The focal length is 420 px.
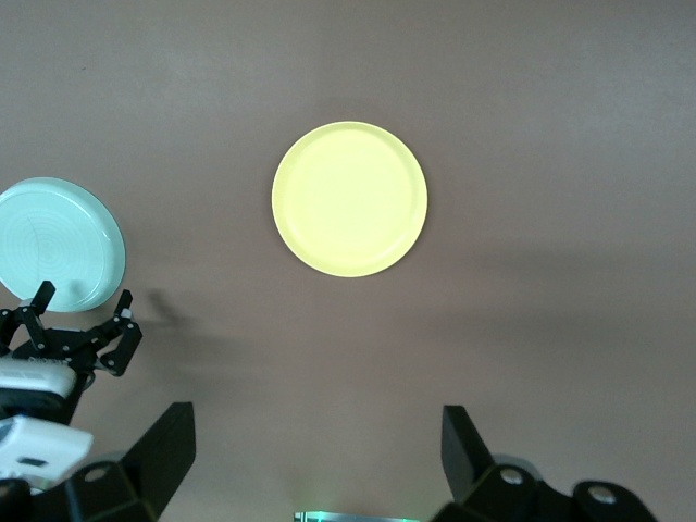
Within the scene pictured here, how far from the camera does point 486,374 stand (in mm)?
565

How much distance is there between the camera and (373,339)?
562mm

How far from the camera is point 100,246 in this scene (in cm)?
51.5

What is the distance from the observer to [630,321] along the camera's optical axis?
0.537m

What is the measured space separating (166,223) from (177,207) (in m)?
0.027

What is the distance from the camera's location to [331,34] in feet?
1.555

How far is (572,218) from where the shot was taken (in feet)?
1.675

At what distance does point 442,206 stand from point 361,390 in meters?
0.273

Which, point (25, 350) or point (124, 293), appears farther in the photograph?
point (124, 293)

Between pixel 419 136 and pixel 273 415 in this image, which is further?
pixel 273 415

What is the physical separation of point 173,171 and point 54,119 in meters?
0.158

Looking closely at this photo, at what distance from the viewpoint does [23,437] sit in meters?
0.343

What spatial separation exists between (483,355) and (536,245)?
0.522 ft

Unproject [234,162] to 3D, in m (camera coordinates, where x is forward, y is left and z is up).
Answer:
(0.514, 0.143, 0.123)

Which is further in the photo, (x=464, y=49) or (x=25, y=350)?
(x=464, y=49)

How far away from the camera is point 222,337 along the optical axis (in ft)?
1.878

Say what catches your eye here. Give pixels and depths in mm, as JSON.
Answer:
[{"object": "yellow plate", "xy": [349, 199], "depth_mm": 516}]

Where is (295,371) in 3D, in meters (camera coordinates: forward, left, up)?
(0.579, 0.076, -0.150)
